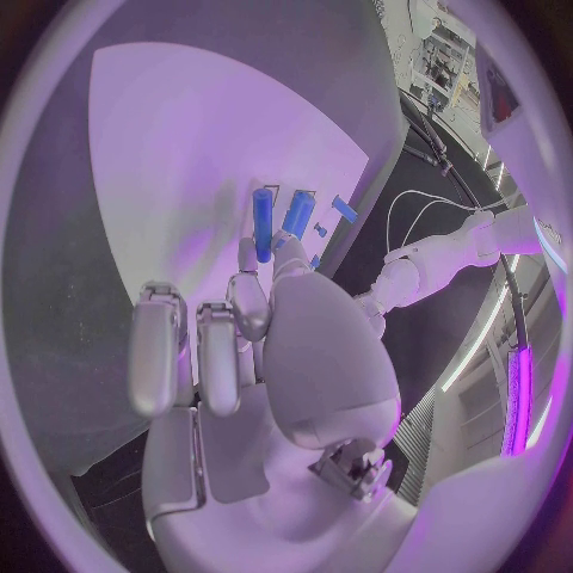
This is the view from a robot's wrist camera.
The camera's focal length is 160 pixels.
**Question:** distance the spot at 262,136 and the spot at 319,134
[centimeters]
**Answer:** 7.7

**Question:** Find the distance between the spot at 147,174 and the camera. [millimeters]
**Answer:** 63

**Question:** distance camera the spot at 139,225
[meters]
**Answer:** 0.074

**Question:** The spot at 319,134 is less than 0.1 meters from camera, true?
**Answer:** No.

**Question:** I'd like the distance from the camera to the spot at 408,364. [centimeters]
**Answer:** 81.2

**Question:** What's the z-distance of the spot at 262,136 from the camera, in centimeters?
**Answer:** 10.2

